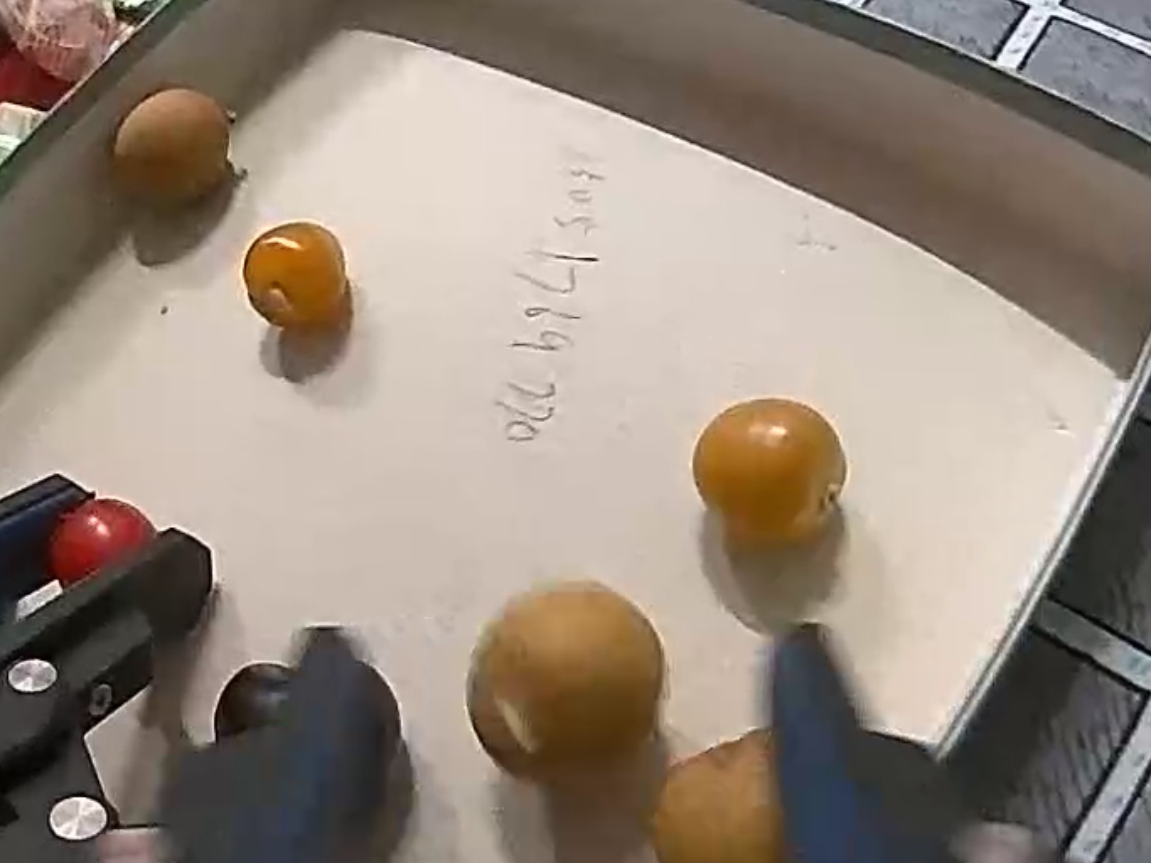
1. How far back from the lens is the tan round fruit near x=570, y=670? Roughly is fine.
about 128 mm
2. 60 mm: is the tan round fruit near x=570, y=670 wider than that? (yes/no)
no
3. What's the range from the camera to the red tomato near x=101, y=533? Roughly is fine.
about 160 mm
